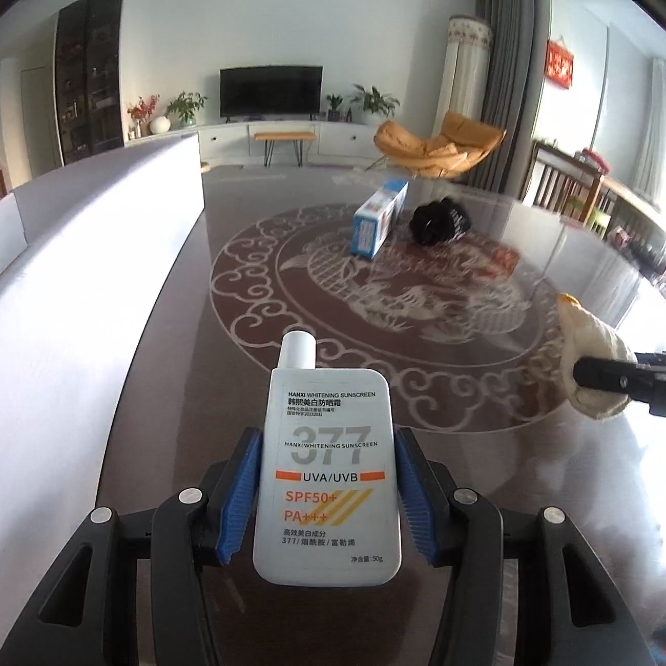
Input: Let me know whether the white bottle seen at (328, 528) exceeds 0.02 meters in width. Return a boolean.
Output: True
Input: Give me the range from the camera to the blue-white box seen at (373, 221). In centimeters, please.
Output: 24.5 centimeters from the camera.
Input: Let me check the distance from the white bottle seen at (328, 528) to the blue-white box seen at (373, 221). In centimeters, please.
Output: My estimate is 23.3 centimeters.
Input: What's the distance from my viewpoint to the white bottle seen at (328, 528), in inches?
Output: It's 3.3 inches away.
